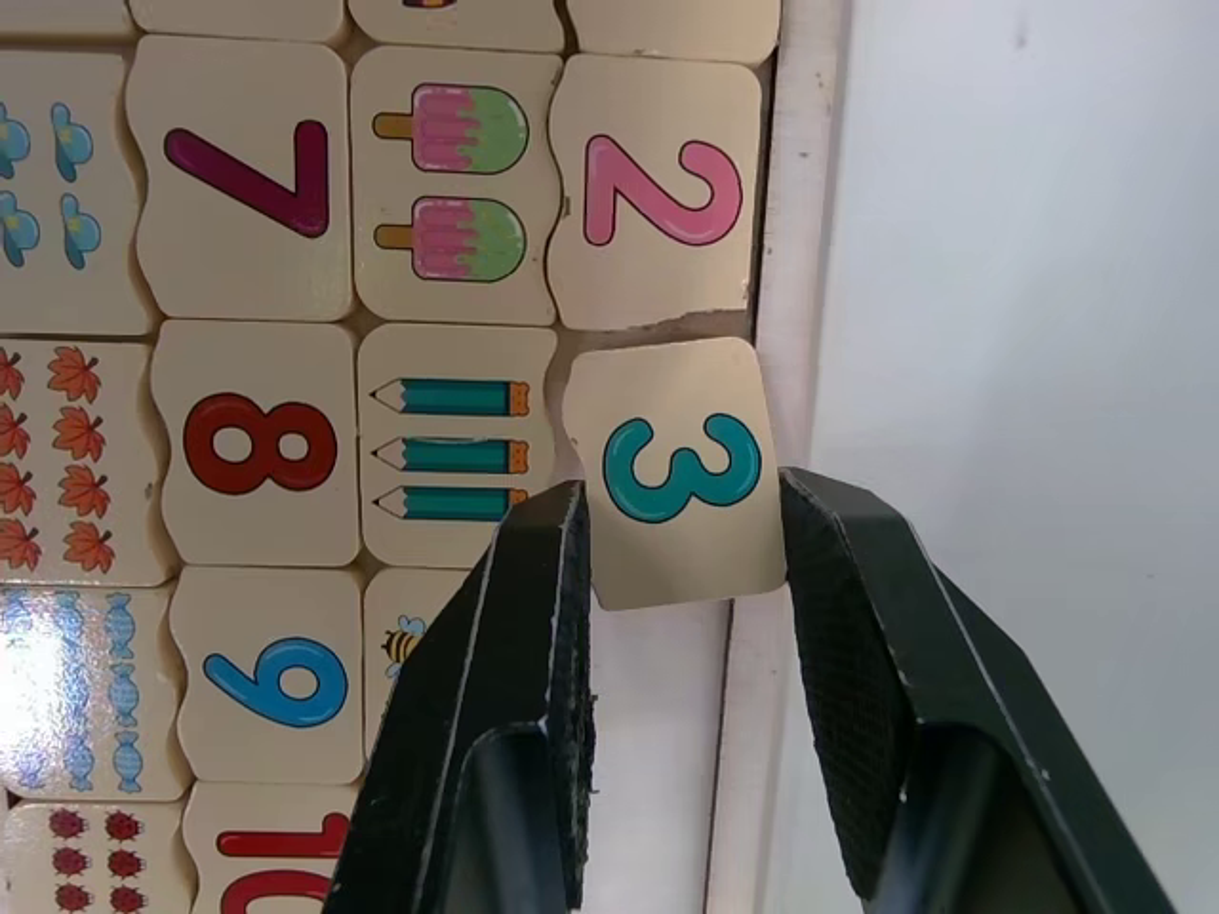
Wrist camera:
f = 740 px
[request] Grasp planning: width of the ice-lolly picture tile at (242, 238) in centimetres? Just the number.
[reply] 2.6
[request] The ice-lolly picture tile at (242, 238) — depth in centimetres? Just the number.
[reply] 9.8
